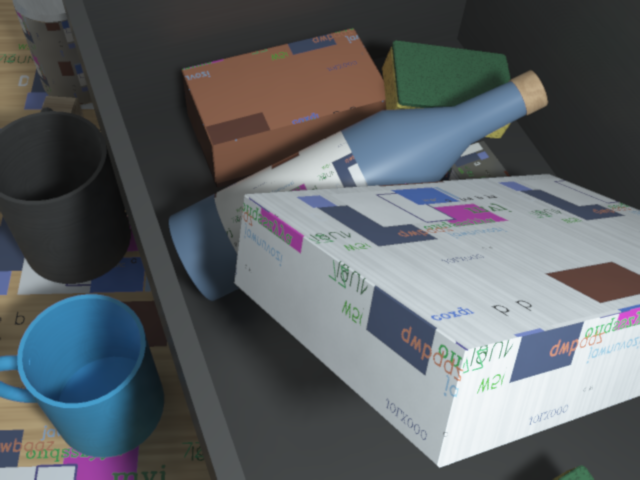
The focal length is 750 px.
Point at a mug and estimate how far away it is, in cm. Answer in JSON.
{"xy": [74, 220], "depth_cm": 56.2}
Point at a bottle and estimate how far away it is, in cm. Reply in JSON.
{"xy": [347, 164], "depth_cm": 55.4}
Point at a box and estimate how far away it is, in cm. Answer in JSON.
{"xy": [279, 101], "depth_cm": 66.3}
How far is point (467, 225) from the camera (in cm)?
45.3
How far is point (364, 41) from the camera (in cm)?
76.3
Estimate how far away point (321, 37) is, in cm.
70.7
